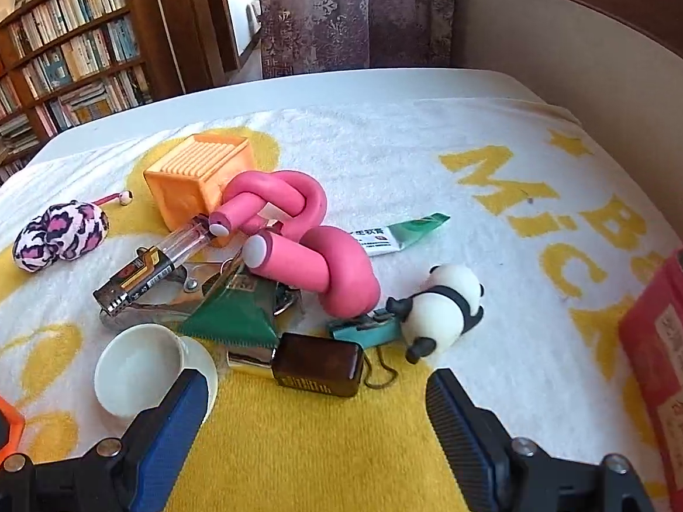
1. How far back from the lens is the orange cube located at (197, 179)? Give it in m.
0.187 meters, roughly.
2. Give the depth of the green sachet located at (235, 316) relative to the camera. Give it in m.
I'd estimate 0.104 meters.
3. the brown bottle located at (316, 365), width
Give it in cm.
Probably around 2.3 centimeters.
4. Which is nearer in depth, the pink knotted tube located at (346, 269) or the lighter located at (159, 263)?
The pink knotted tube.
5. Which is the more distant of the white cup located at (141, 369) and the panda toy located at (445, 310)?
The white cup is deeper.
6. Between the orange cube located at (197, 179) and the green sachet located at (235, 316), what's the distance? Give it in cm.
approx 11.5 centimeters
